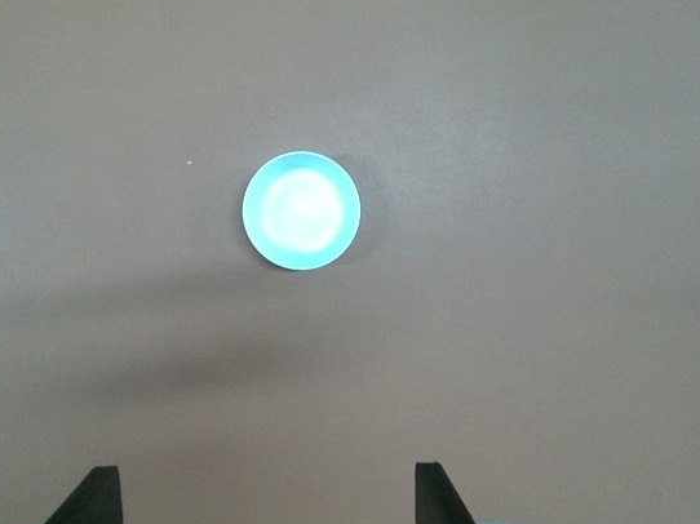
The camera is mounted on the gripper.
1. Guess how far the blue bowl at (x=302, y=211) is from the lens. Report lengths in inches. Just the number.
21.6
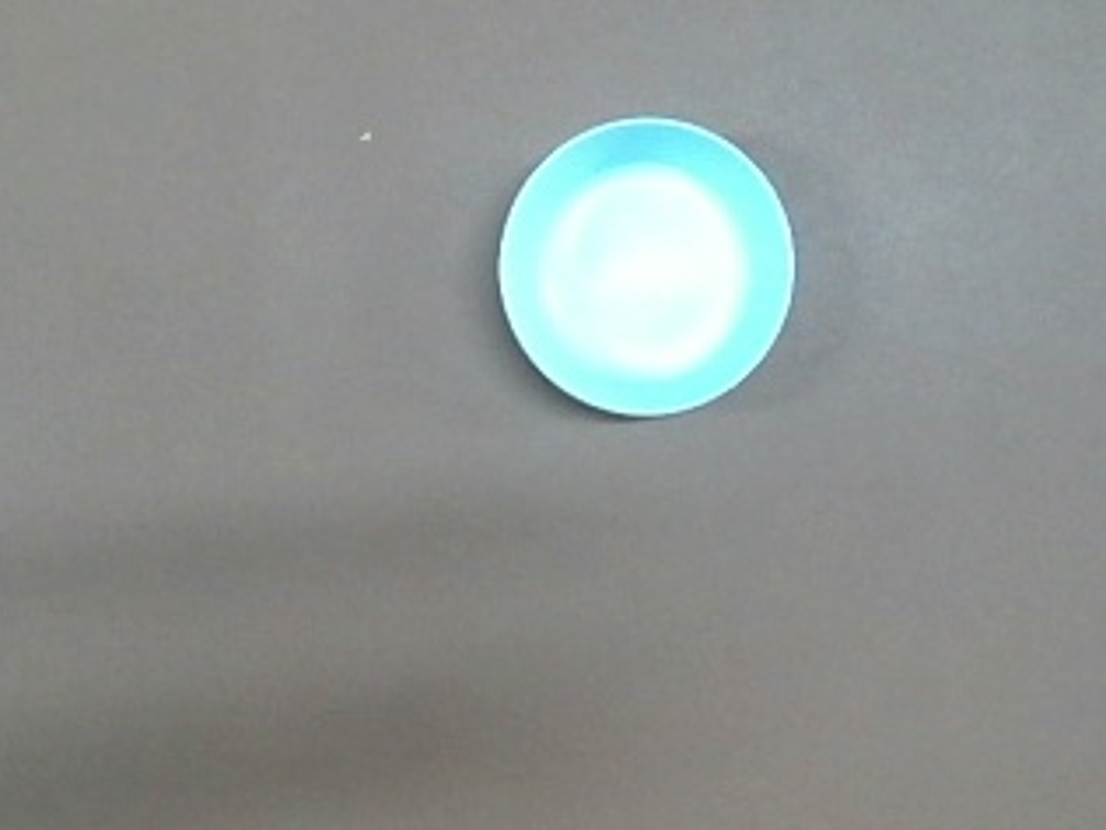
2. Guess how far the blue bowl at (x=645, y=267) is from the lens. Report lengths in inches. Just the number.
23.2
